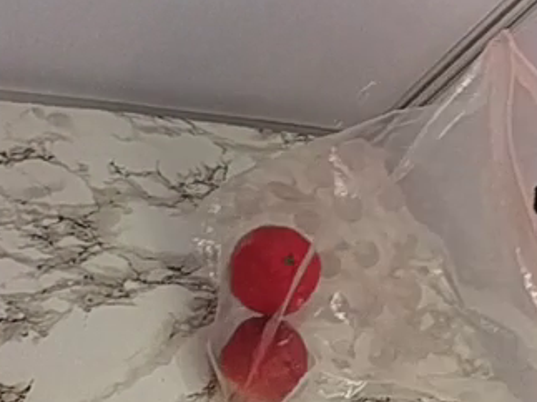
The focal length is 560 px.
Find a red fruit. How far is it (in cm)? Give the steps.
Location: (271, 253)
Edge pixels: (230, 270), (320, 270)
Apparent span = 320 - 230 = 90 px
Real span ≈ 7.0 cm
Distance from the camera = focal length · real span / apparent span = 560 · 7.0 / 90 = 43.6 cm
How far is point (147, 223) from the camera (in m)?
0.513
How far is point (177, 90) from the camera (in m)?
0.631
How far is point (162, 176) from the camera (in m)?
0.561
